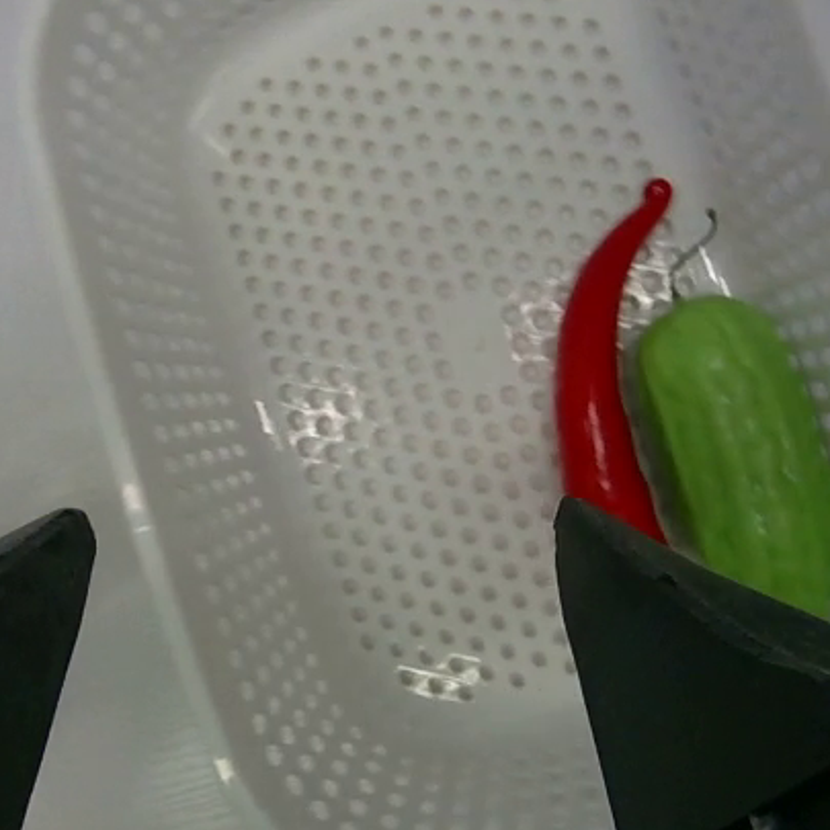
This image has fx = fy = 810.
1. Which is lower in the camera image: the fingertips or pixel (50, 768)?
pixel (50, 768)
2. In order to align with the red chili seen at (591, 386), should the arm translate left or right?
right
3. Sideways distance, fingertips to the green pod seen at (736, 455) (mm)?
right by 128 mm
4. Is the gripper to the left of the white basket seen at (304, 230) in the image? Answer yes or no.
no
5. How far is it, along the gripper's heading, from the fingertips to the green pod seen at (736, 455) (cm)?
7.3 cm
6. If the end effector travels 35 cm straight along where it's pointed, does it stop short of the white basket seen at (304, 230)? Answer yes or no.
no
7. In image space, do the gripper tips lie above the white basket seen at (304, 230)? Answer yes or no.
no
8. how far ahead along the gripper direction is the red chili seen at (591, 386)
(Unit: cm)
11.0 cm
